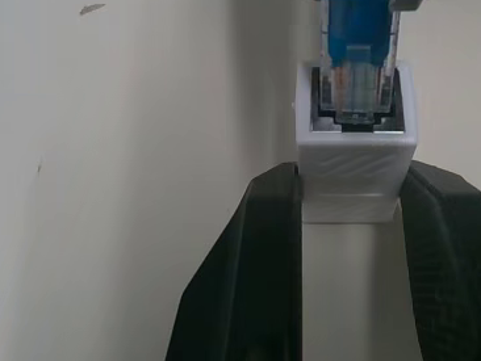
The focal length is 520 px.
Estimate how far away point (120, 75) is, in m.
0.127
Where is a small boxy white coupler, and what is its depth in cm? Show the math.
Pixel: (354, 172)
Endpoints: (298, 144), (417, 142)
Size in pixels = sqrt((417 - 298)**2 + (144 - 142)**2) = 119 px
Physical size ~ 1.9 cm
Distance = focal length * physical size / size in pixels = 520 * 1.9 / 119 = 8.3 cm
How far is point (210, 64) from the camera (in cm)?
12.9
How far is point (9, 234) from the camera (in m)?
0.110
